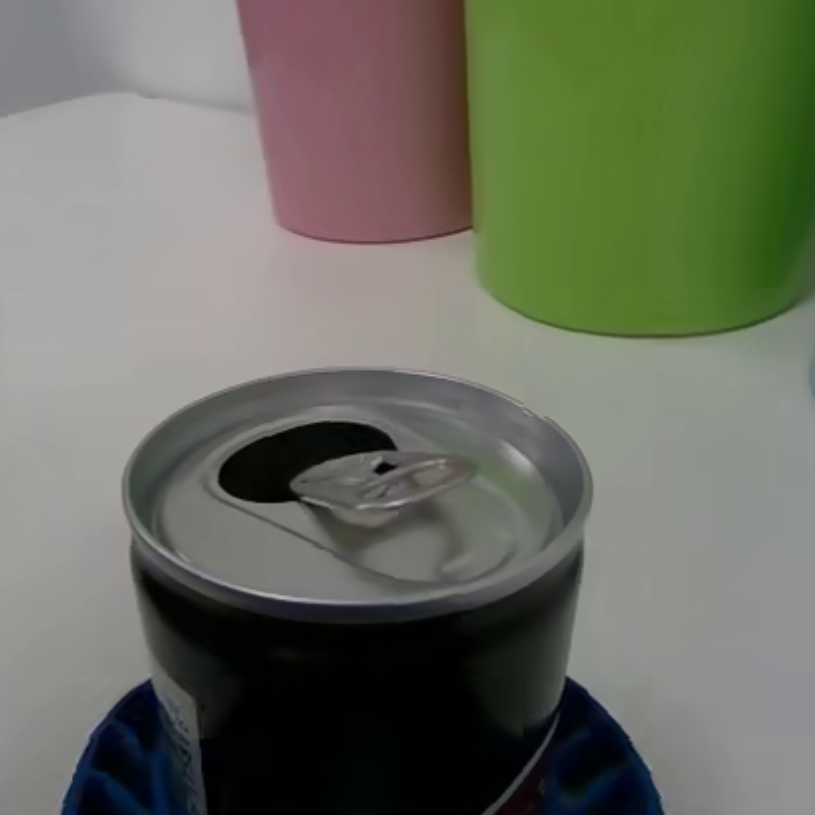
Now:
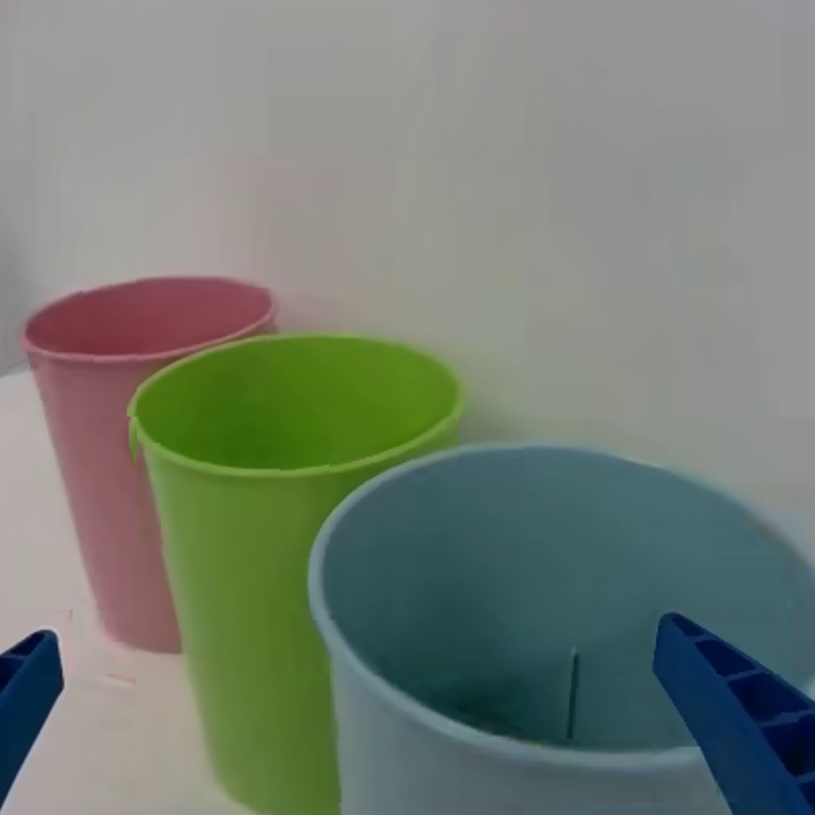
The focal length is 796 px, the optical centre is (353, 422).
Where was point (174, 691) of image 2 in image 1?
[421, 266]
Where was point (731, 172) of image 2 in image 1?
out of view
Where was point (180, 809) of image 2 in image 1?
[498, 345]
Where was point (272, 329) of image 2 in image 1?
out of view
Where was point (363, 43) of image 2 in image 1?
out of view
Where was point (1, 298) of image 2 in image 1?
[36, 35]
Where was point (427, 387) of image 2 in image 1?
out of view
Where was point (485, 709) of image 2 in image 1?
out of view
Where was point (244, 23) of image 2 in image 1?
out of view
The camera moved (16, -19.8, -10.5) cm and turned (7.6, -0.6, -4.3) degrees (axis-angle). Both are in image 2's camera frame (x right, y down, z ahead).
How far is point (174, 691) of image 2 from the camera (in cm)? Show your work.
Match in image 1: (421, 266)
Lens distortion: small
Without the rotation = (421, 266) rotated by (-7.6, 0.6, 4.3) degrees = (436, 379)
Shift in y = 379 − 691 = -312 px
Pixels from centre = 379 − 422 = -43 px
Depth = (focal length × move down − pixels from centre × move ahead) ÷ shift = (796 × (-19.8) − (-43) × (-10.5)) ÷ (-312) = (-15760.8 − 451.5) ÷ (-312) = -16212.3 ÷ (-312) = 52.0 cm
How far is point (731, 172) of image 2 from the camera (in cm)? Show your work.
Match in image 1: out of view, so can't triangulate
Depth by eye ≈ 32.1 cm
